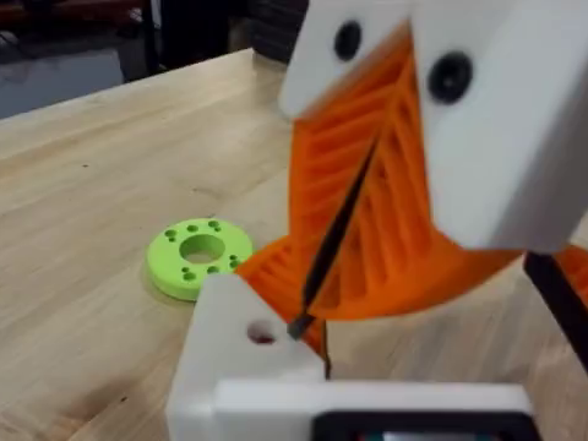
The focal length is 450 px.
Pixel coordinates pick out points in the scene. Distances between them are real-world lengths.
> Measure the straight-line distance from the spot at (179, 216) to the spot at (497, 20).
About 15.7 in apart.
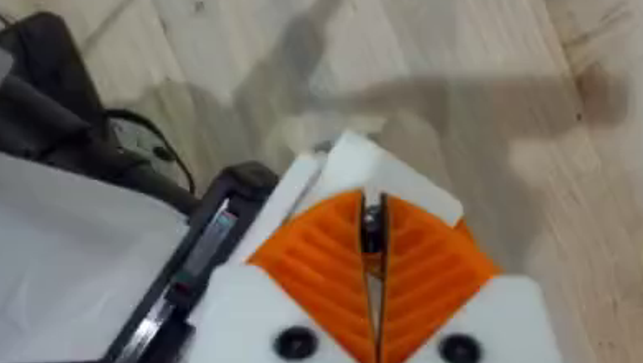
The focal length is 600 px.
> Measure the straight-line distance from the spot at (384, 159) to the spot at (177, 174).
About 9.1 in apart.
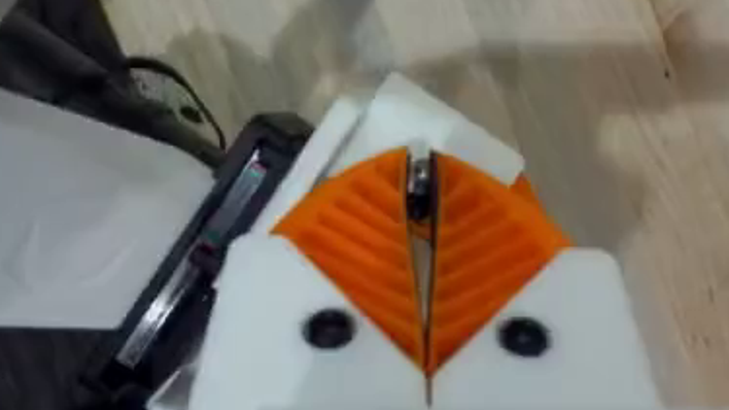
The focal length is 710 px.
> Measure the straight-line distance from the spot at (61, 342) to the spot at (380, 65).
About 51.2 in apart.
